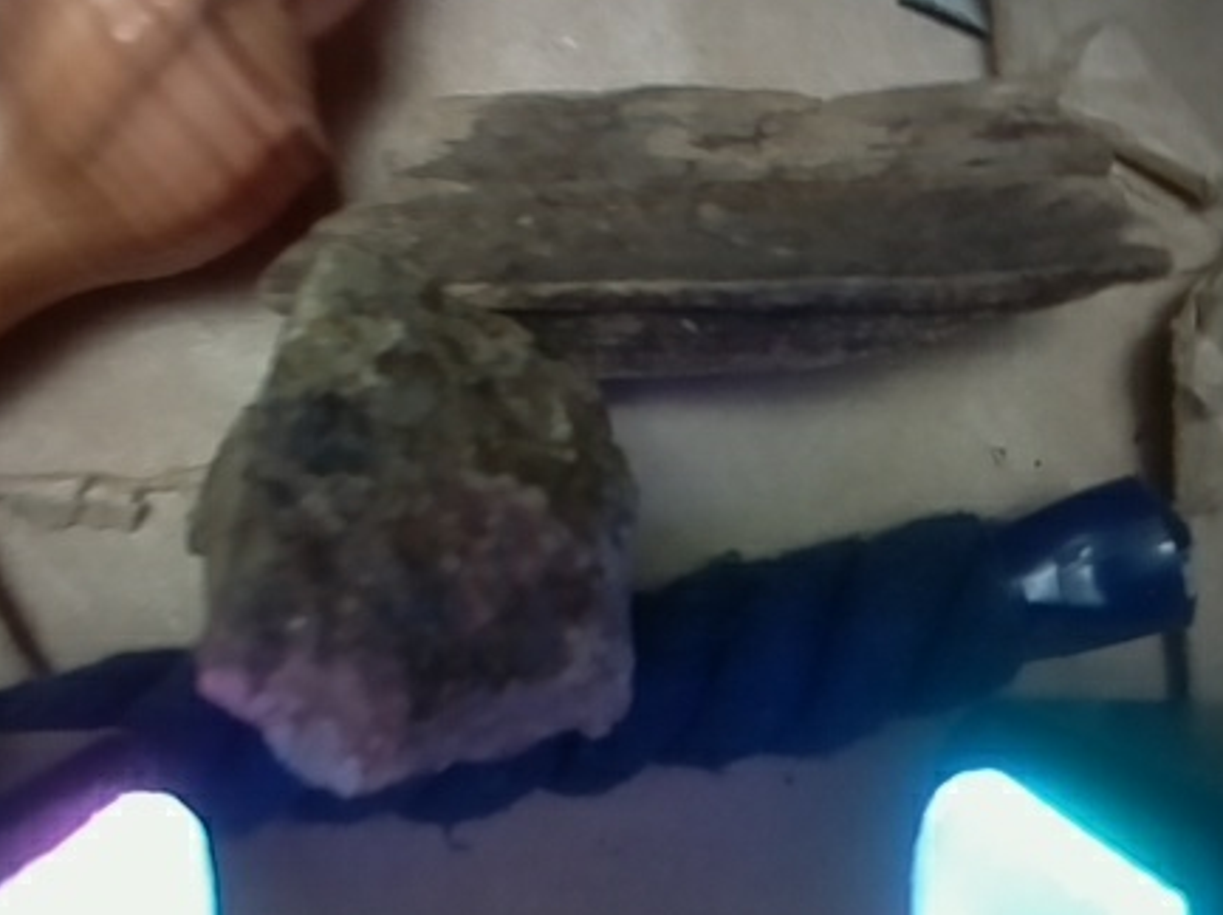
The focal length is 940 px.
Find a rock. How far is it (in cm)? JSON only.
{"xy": [413, 523], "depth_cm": 5.5}
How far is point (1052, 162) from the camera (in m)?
0.067
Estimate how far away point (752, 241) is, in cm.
6.8
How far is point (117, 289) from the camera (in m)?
0.084
